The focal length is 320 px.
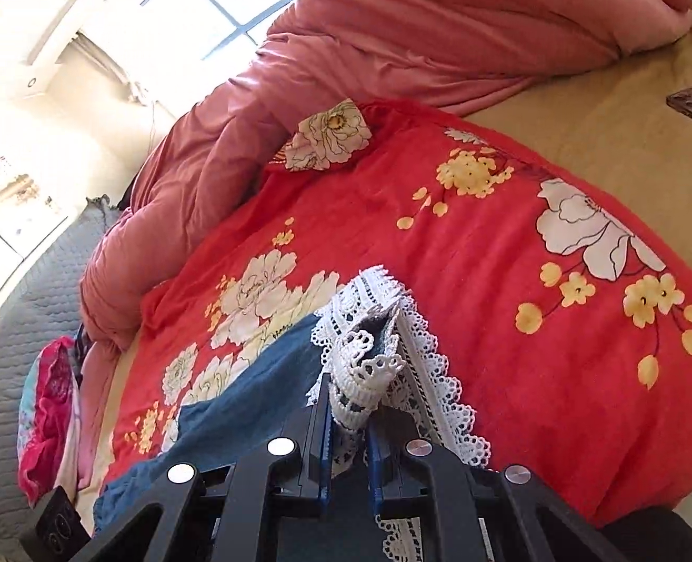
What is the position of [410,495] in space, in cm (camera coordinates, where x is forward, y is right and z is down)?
(6.3, 1.5, 5.1)

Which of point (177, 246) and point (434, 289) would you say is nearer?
point (434, 289)

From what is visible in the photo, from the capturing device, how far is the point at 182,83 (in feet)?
7.07

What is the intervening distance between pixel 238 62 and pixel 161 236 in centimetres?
315.6

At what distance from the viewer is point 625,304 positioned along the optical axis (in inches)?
4.79

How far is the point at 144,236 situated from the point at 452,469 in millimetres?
783

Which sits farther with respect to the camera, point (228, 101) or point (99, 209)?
point (99, 209)

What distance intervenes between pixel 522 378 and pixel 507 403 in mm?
15

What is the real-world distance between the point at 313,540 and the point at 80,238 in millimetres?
2075

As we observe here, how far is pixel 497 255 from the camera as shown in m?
0.20

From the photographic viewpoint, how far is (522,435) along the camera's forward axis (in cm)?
12.3

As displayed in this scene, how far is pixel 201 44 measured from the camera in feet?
8.15

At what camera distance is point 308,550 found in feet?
0.47

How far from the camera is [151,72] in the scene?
2002 millimetres

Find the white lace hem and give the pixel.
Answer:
(368, 369)

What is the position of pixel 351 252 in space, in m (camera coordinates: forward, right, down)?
(0.341, 0.006, -0.030)

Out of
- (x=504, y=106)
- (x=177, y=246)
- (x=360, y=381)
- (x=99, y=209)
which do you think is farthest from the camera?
(x=99, y=209)

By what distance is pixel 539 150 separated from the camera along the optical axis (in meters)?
0.26
